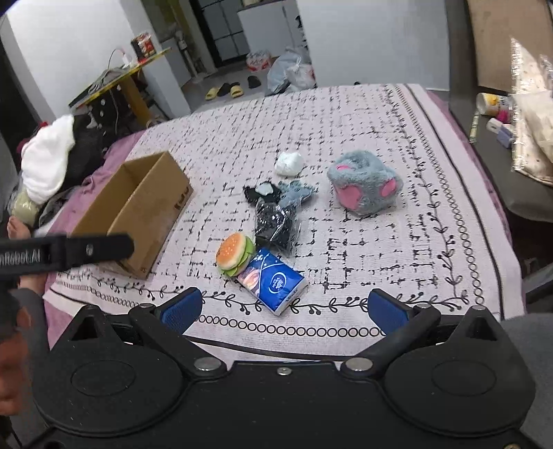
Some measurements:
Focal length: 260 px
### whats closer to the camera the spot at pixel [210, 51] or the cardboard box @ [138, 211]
cardboard box @ [138, 211]

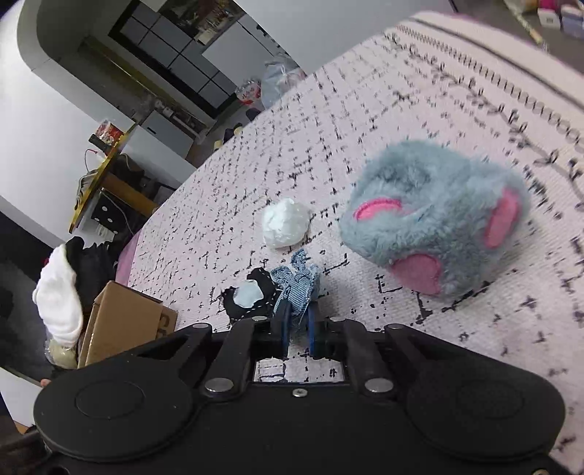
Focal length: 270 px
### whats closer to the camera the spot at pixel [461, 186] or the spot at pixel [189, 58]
spot at pixel [461, 186]

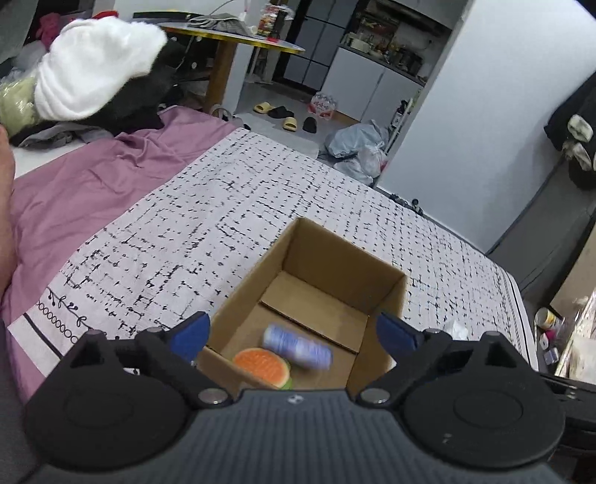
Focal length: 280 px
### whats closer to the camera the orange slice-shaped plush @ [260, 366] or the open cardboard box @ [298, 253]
orange slice-shaped plush

